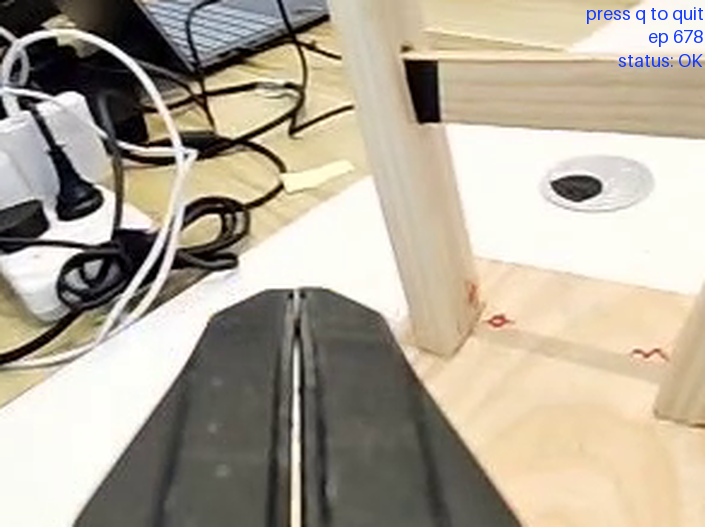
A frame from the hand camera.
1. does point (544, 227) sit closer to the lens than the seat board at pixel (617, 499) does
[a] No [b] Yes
[a] No
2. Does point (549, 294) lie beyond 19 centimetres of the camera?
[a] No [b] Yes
[b] Yes
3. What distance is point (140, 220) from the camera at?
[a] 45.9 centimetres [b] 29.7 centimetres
[a] 45.9 centimetres
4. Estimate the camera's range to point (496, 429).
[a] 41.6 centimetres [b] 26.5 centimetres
[b] 26.5 centimetres
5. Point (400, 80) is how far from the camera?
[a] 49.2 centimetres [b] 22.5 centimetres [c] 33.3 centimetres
[b] 22.5 centimetres
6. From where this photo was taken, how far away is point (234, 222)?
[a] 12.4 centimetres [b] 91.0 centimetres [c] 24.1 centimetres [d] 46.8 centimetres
[d] 46.8 centimetres
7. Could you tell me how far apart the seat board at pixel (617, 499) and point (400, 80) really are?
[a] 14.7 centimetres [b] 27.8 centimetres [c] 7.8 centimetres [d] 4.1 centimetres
[a] 14.7 centimetres
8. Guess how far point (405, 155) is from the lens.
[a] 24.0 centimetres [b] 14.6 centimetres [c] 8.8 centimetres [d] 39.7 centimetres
[a] 24.0 centimetres
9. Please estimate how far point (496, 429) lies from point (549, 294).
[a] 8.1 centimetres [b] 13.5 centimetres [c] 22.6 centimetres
[a] 8.1 centimetres
